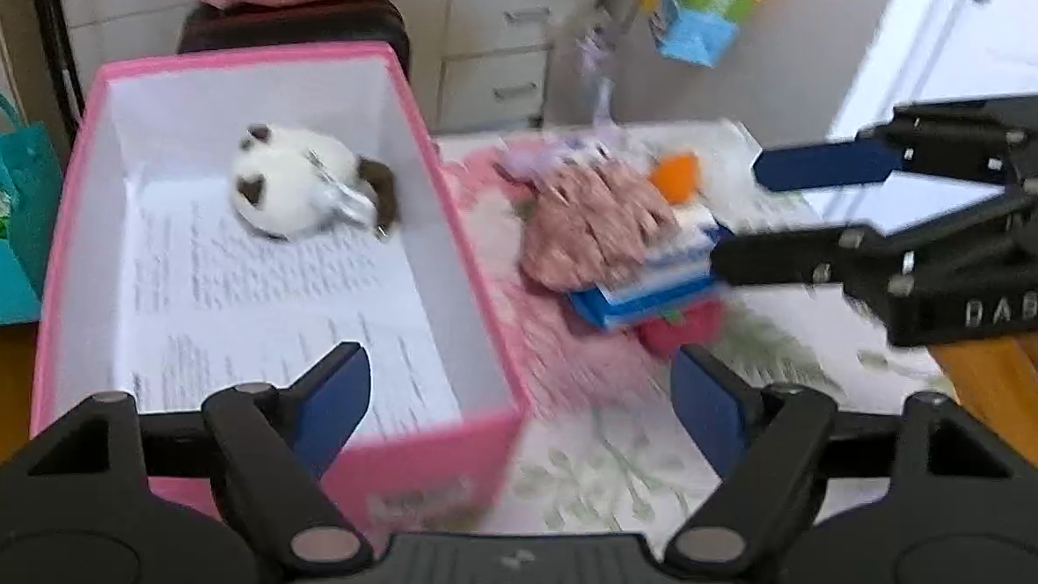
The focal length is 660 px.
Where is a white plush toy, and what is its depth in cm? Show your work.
Position in the image: (297, 180)
Edge pixels: (309, 234), (321, 134)
Size in the image = √((321 - 309)² + (234 - 134)²) = 101 px
True size ≈ 6.6 cm
Distance from the camera = focal length × true size / size in the image = 660 × 6.6 / 101 = 43.1 cm
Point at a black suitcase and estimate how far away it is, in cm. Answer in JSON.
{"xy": [352, 18], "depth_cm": 94.4}
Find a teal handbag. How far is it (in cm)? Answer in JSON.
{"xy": [0, 244], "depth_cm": 71.6}
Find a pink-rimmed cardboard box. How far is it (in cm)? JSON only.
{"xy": [165, 120], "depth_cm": 40.9}
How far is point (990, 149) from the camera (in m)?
0.180
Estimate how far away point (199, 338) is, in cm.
36.0
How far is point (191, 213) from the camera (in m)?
0.431
